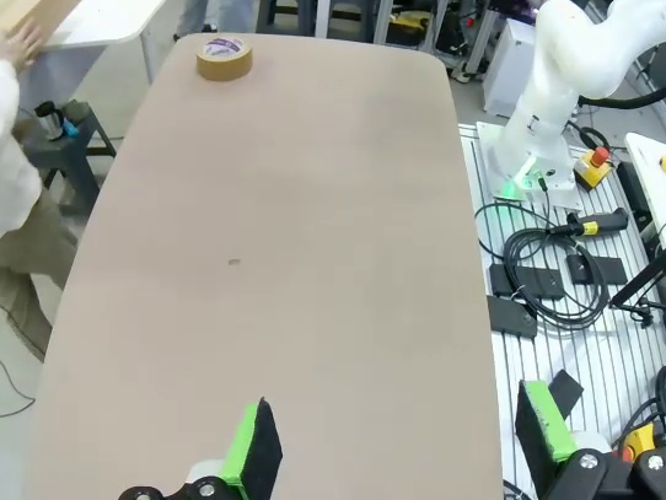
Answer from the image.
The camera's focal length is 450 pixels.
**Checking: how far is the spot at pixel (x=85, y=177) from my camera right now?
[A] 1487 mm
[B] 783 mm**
A

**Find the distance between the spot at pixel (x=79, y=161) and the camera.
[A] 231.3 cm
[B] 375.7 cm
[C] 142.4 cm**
C

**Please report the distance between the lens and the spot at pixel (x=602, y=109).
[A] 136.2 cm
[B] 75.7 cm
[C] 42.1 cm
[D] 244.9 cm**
D

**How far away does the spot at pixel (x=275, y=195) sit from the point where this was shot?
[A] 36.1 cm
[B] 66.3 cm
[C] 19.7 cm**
B

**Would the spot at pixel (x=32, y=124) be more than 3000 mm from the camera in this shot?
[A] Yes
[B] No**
B

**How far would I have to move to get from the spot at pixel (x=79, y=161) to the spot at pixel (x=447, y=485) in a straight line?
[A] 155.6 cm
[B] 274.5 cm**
A

